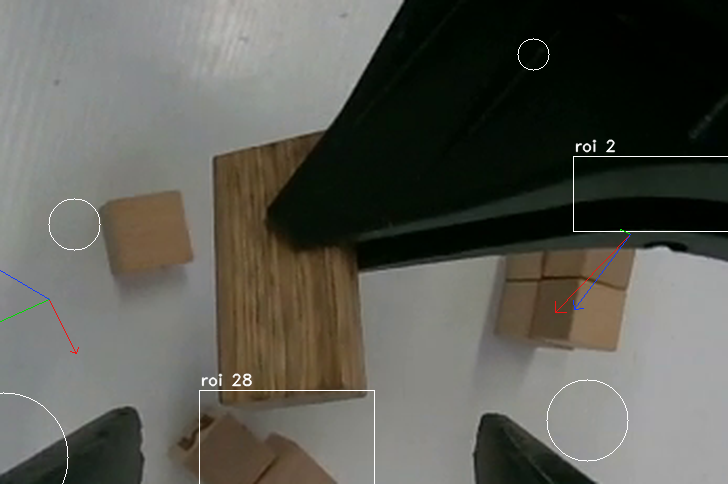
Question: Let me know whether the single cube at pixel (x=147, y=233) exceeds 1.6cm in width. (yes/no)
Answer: Yes

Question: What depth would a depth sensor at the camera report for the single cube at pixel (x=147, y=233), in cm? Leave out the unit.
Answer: 33.2

